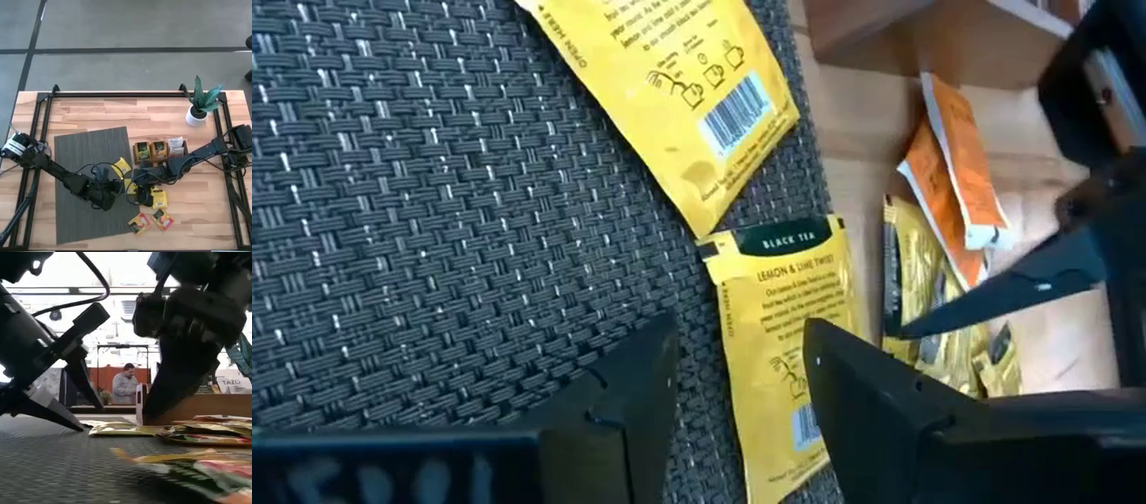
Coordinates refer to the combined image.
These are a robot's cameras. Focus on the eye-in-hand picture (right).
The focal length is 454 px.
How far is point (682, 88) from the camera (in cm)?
11.3
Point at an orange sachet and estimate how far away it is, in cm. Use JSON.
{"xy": [957, 166], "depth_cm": 19.6}
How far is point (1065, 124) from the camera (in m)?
0.161
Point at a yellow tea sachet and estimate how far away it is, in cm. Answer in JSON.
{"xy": [771, 303], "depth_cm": 12.8}
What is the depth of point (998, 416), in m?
0.063
